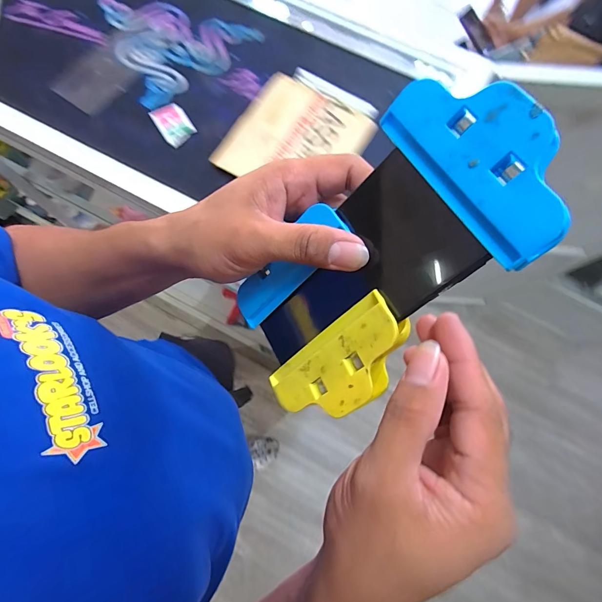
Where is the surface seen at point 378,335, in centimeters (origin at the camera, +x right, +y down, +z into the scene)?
(4.1, 1.8, 18.2)

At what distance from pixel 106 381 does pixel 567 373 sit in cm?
167.3

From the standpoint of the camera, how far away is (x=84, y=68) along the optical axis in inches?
16.96

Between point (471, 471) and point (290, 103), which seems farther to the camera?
point (290, 103)

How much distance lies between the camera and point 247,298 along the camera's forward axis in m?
0.243

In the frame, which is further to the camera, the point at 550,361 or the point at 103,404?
the point at 550,361

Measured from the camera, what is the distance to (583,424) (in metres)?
1.312

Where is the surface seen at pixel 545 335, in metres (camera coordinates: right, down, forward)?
(0.977, 0.140, 1.378)

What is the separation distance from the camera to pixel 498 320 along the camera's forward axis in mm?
1448

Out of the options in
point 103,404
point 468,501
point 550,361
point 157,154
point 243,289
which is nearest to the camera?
point 468,501

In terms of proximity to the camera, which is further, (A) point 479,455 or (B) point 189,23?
(B) point 189,23

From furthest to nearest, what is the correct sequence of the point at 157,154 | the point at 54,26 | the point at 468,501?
the point at 54,26, the point at 157,154, the point at 468,501

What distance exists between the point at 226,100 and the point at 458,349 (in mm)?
420

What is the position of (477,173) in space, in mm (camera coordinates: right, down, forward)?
(77, -56, 150)

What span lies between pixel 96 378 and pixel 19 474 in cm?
6.3

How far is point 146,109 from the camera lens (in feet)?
1.394

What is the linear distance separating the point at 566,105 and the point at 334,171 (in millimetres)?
513

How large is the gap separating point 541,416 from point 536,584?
0.550 m

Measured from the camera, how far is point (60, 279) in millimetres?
282

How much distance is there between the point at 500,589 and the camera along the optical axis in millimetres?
1150

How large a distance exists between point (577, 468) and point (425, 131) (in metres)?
1.605

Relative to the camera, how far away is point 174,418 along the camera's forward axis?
0.263 meters

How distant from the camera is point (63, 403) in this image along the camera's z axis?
0.180m
